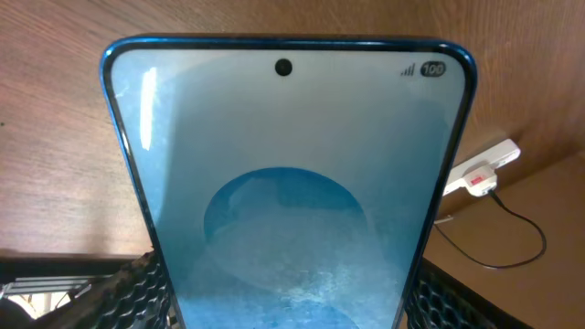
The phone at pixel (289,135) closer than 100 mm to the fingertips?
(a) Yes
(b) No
a
